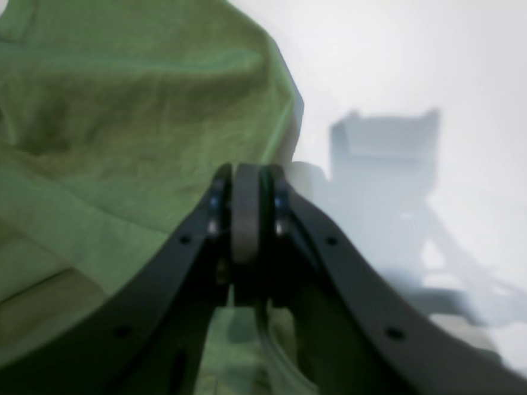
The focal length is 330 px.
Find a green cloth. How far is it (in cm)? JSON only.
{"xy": [95, 102], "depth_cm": 15.1}
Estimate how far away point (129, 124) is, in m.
0.154
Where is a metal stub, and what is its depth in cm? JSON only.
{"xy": [247, 196], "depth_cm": 8.9}
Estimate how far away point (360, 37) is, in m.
0.126
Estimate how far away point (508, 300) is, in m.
0.145
